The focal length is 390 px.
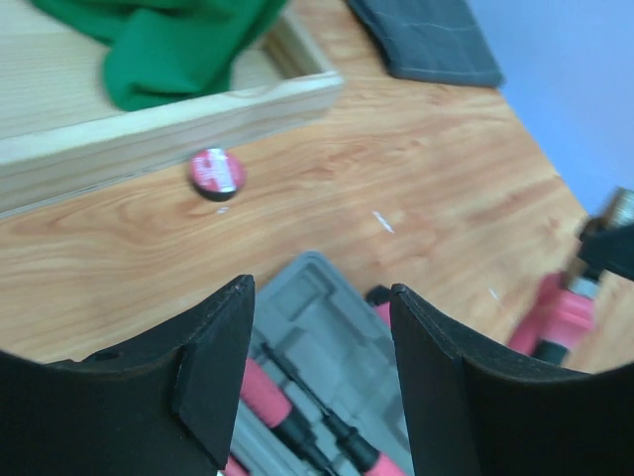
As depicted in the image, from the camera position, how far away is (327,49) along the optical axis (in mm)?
460

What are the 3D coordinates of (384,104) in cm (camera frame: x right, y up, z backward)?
(7.4, 16.4, -46.4)

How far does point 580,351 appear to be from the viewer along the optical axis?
0.43 meters

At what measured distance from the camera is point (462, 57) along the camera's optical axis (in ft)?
1.88

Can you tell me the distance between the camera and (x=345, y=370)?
0.28 metres

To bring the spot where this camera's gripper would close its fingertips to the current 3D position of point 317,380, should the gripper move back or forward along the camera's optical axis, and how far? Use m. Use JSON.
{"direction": "forward", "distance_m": 0.111}

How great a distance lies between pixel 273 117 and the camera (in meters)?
0.34

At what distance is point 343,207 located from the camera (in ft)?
1.19

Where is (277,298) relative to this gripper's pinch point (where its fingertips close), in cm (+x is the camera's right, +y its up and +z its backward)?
(-3.3, -2.4, -13.5)

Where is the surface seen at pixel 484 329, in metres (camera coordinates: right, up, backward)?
(0.159, -0.086, -0.378)

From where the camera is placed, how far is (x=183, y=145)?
11.35 inches

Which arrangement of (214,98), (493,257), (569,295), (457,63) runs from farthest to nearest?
(457,63), (493,257), (214,98), (569,295)

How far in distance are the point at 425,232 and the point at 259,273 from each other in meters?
0.19

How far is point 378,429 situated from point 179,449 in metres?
0.23

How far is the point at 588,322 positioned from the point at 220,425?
0.18 m

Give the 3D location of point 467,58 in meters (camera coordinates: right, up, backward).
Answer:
(0.217, 0.276, -0.578)

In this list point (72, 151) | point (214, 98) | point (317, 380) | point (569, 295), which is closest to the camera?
point (569, 295)

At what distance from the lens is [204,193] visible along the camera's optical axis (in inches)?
11.76

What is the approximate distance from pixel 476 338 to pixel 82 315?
23.2cm

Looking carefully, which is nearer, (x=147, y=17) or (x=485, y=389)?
(x=485, y=389)

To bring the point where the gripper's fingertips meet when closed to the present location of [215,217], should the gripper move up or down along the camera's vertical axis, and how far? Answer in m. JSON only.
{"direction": "up", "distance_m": 0.037}

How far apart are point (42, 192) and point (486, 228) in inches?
16.63

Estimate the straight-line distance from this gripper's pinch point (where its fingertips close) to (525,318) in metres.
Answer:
0.13

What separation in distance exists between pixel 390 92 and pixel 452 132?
0.10 meters

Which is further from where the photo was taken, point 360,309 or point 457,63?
point 457,63

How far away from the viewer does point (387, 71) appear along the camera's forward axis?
496mm
